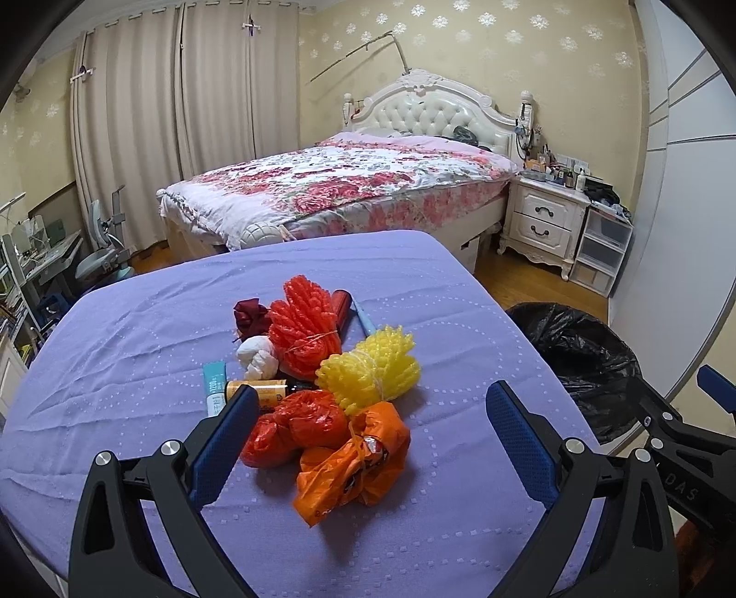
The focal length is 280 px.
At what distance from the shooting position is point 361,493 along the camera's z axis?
143 mm

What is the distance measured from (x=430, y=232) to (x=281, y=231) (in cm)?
65.2

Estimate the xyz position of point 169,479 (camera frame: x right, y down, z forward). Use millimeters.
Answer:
(-52, 44, 49)

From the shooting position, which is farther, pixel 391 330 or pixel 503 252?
pixel 503 252

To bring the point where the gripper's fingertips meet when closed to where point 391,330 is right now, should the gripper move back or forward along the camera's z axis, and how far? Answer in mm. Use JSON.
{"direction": "forward", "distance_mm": 82}

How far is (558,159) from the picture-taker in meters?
1.490

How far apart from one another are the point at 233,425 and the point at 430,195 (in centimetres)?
101.2

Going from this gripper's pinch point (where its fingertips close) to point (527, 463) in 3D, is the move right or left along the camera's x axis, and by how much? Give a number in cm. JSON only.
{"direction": "right", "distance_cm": 5.1}

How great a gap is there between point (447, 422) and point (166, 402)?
0.811ft

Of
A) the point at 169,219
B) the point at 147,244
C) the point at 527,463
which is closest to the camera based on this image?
the point at 527,463

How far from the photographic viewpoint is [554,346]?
0.408m

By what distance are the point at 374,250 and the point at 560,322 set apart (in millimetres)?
345

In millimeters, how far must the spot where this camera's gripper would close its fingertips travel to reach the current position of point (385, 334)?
79

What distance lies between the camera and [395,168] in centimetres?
100.9

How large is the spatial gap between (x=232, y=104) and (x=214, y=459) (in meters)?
3.147

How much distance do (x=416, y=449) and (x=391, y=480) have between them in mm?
34

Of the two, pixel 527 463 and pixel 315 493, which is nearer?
pixel 527 463

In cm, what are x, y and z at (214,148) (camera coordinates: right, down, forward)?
(-154.8, -158.0, 213.2)

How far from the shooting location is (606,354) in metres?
0.343

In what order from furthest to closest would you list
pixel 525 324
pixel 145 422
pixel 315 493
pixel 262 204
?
pixel 262 204
pixel 525 324
pixel 145 422
pixel 315 493

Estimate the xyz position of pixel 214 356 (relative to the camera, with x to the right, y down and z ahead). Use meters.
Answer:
(-0.160, 0.048, 0.252)

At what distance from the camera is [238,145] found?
2.304 metres

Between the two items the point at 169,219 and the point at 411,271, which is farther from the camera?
the point at 169,219

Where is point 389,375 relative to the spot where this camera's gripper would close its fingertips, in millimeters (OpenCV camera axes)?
(13, 10, 60)

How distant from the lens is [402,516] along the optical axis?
0.460 ft

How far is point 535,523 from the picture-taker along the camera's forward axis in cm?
12.1

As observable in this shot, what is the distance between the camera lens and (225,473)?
74 millimetres
